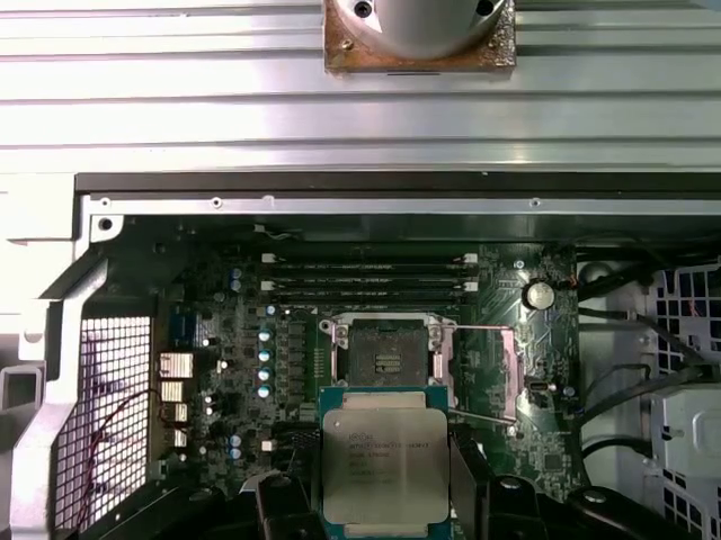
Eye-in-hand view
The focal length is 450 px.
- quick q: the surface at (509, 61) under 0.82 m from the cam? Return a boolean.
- True
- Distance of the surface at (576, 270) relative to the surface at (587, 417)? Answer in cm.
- Roughly 11 cm
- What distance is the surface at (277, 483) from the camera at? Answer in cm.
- Roughly 11 cm
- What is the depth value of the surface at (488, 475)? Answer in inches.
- Roughly 5 in
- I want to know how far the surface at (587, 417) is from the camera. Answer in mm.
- Roughly 300 mm
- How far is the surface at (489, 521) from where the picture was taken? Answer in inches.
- Roughly 4 in
